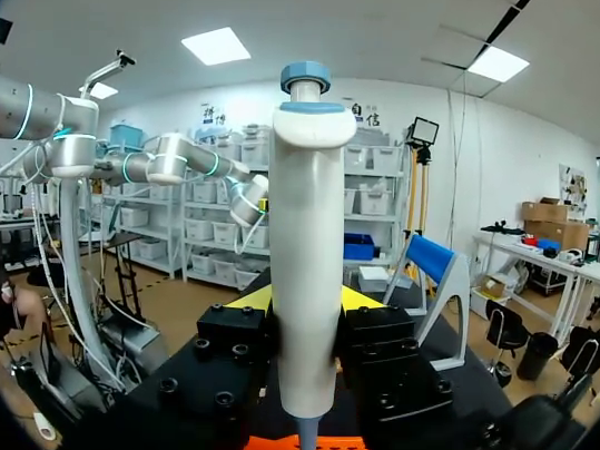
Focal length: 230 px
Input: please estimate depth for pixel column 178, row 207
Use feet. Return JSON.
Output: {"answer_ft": 9.2}
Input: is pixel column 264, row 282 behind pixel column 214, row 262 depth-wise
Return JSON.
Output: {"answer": false}
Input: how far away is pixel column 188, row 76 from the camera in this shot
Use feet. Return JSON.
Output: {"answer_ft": 8.0}
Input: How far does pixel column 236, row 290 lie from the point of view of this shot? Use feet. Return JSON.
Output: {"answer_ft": 8.3}
